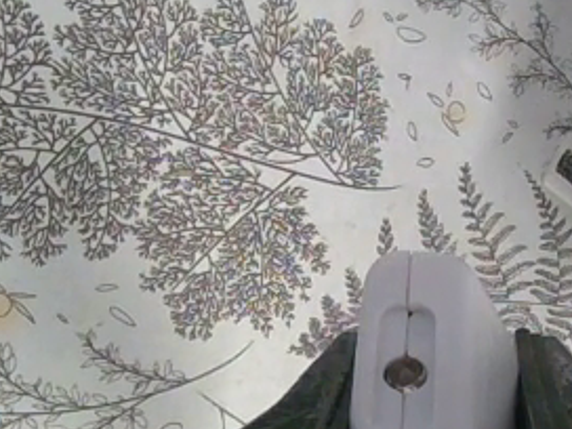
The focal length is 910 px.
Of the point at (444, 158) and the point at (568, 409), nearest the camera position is the point at (568, 409).
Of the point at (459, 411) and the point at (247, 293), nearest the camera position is the point at (459, 411).
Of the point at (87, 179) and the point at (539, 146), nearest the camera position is the point at (87, 179).
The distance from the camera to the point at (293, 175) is 29.1 cm.
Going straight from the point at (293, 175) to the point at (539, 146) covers 10.1 cm.
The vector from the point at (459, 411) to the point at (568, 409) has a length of 1.4 cm.
